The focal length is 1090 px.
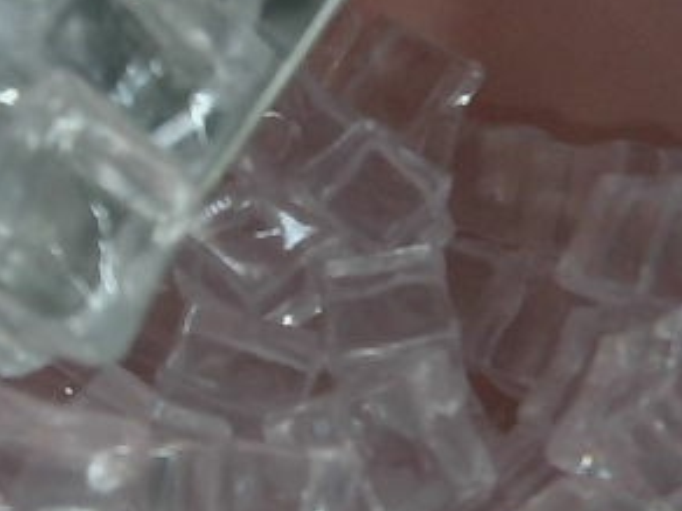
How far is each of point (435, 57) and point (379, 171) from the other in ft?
0.103

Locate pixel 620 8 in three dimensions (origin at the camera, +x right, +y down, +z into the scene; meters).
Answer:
(0.052, -0.046, 0.204)

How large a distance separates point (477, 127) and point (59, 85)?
0.101m

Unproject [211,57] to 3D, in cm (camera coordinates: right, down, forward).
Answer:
(-1.7, -2.7, 14.6)

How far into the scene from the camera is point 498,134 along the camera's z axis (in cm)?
21.1

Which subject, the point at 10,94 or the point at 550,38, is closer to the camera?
the point at 10,94

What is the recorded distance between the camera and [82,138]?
13.4 centimetres

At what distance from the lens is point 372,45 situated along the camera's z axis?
21.9 cm

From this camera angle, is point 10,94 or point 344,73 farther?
point 344,73

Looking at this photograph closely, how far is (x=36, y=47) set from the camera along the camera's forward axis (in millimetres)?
134

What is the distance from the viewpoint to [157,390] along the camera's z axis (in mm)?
178

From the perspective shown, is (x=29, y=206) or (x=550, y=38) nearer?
(x=29, y=206)

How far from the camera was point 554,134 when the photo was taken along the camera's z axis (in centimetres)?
21.7

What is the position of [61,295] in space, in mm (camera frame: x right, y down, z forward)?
(-34, 5, 132)

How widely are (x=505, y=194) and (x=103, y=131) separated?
9.1 cm

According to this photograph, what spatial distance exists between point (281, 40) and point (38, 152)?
42mm

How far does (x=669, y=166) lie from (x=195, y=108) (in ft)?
0.292

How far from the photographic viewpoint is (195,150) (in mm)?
143

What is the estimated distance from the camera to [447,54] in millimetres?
221

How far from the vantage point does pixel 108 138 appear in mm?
136
